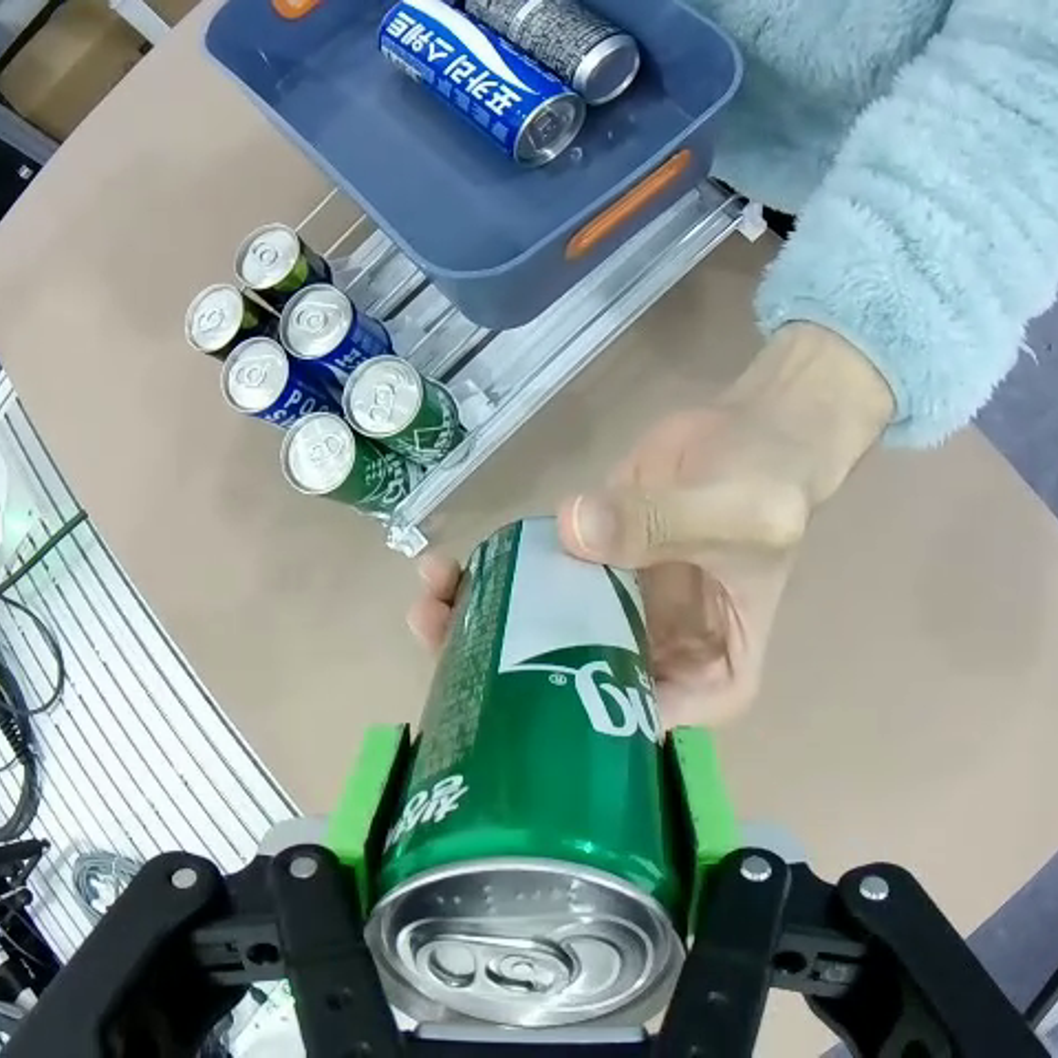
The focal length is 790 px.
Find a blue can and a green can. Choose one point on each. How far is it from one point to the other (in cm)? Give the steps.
Blue can: pixel (325, 329), depth ≈ 48.6 cm
Green can: pixel (402, 408), depth ≈ 47.3 cm
Difference in the image plane ≈ 7.7 cm
Depth difference = 48.6 − 47.3 = 1.3 cm
Distance = √(difference in the image plane² + depth difference²) = √(7.7² + 1.3²) = 7.8 cm
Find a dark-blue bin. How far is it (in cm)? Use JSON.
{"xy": [417, 159], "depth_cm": 42.8}
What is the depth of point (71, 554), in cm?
84.6
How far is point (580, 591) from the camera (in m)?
0.167
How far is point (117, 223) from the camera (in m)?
0.707
